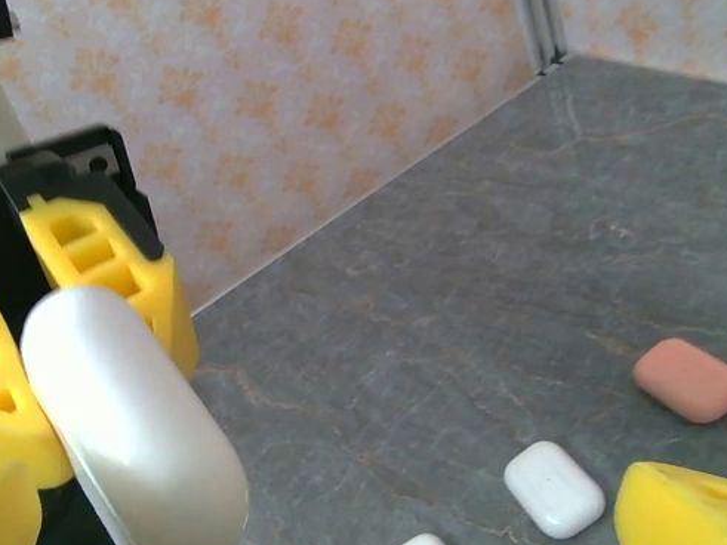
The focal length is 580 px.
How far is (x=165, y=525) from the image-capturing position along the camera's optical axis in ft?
0.329

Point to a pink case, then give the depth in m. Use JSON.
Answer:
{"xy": [689, 379], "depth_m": 0.384}

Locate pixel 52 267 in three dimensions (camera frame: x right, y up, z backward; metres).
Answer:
(-0.075, 0.001, -0.135)

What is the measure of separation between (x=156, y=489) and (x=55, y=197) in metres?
0.088

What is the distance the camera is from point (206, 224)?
2.496 feet

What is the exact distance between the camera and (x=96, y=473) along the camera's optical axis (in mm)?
102

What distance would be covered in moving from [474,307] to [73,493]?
1.227ft

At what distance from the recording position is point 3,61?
582 millimetres

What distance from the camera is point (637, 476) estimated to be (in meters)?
0.092

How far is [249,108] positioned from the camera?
28.26 inches

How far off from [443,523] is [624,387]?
15.9cm

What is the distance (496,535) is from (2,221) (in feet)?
1.132

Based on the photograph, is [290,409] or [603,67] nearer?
[290,409]

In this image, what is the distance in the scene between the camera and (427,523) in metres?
0.404

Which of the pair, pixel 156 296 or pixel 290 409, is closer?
pixel 156 296

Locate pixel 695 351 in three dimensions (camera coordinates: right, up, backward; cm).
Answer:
(21.9, -5.3, -39.6)

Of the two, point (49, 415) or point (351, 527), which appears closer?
point (49, 415)

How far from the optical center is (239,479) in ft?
0.352
